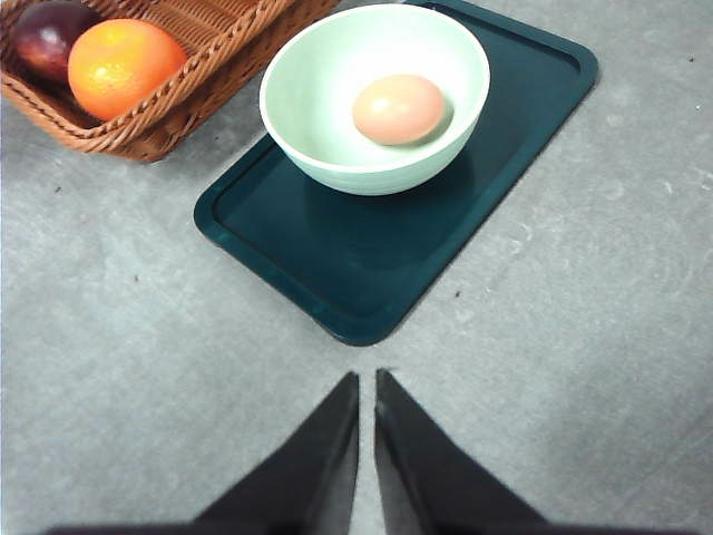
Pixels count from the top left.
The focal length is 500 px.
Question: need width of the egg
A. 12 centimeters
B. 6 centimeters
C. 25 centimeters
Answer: B. 6 centimeters

